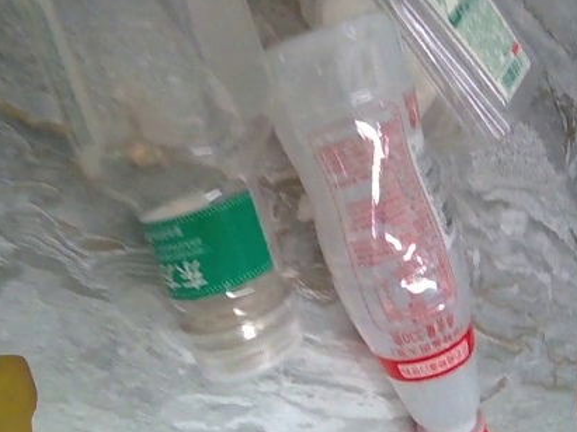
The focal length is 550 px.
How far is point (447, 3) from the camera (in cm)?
21.5
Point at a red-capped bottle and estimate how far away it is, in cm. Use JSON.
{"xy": [381, 248], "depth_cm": 20.1}
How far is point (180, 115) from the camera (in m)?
0.157
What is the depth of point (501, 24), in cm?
22.9
